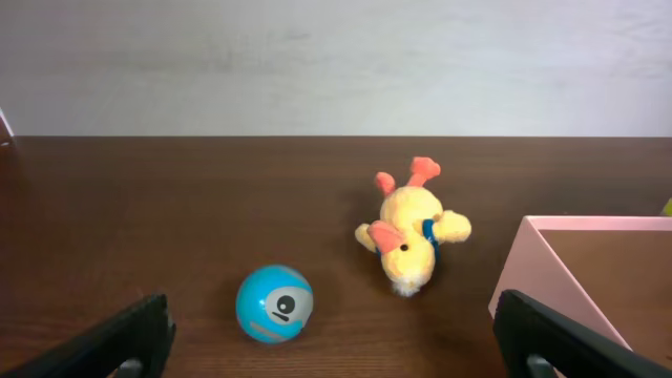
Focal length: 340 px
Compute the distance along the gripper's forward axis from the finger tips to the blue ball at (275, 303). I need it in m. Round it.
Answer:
In the pointing direction, the distance still to close between the jaws and the blue ball at (275, 303) is 0.11 m.
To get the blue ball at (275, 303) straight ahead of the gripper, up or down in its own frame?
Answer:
For pointing at the blue ball at (275, 303), the required vertical shift in the tool frame is down.
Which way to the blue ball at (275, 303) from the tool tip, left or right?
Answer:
Measured against the claw, the blue ball at (275, 303) lies left.
